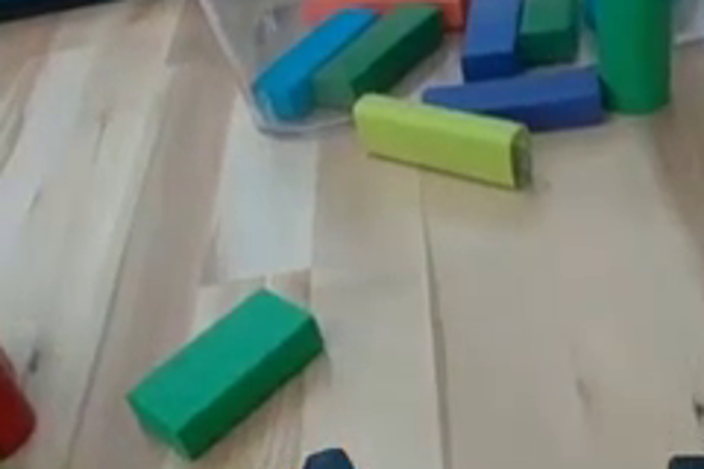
If the camera rolled a half turn around its lens axis, which side of the image would the green bar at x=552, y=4 be on, right or left? Format: JSON Answer: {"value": "left"}
So that the arms' paths don't cross, which object should the right-hand arm in the image handle, the green bar or the green block at x=247, y=356? Format: JSON Answer: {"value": "the green bar"}
